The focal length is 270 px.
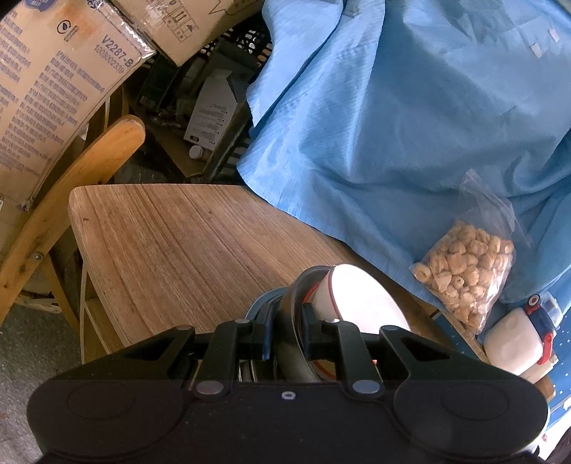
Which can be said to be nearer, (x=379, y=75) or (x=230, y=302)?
(x=230, y=302)

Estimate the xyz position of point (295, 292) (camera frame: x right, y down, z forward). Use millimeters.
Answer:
(4, 27, 151)

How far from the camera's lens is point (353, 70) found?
0.307 metres

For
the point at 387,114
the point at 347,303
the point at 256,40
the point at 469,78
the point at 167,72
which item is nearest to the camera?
the point at 347,303

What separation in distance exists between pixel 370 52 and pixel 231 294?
0.362m

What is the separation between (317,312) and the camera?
142 millimetres

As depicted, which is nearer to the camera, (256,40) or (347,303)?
(347,303)

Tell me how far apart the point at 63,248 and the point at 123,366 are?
44.5 centimetres

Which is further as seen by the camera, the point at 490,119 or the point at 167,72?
the point at 167,72

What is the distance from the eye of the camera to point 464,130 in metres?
0.310

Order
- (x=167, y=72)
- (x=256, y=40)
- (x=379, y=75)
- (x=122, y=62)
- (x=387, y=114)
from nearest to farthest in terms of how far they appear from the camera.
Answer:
(x=122, y=62), (x=379, y=75), (x=387, y=114), (x=167, y=72), (x=256, y=40)

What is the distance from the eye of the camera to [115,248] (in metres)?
0.168

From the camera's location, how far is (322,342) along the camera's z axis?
0.328 feet

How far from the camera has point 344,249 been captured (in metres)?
0.451

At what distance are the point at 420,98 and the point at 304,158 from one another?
21.5cm

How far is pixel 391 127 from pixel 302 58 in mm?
186

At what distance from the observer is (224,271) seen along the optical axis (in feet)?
0.758

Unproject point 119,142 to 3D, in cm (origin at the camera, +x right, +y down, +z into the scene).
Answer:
(-19.2, -11.8, 24.3)

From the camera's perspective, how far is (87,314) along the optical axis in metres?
0.245

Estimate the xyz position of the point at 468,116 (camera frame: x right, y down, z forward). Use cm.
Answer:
(26.8, -19.2, 29.5)

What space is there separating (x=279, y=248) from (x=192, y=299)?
0.500 ft

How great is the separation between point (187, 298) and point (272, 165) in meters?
0.252

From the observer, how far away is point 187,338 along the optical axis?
85mm
